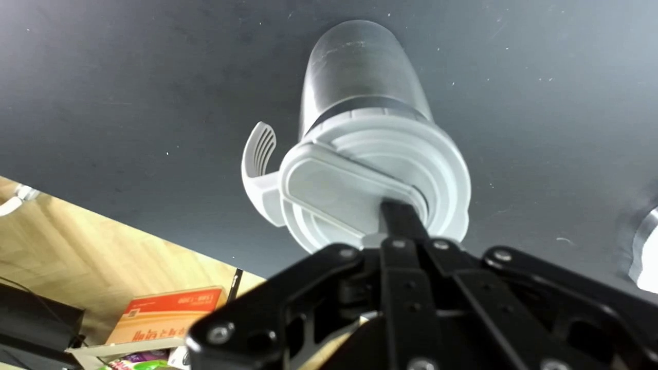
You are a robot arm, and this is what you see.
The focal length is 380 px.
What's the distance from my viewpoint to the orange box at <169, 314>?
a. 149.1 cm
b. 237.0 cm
a. 149.1 cm
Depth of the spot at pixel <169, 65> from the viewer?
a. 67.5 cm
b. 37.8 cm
b. 37.8 cm
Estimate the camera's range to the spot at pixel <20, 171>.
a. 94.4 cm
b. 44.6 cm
b. 44.6 cm
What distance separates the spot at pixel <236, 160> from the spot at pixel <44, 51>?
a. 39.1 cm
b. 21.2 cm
b. 21.2 cm
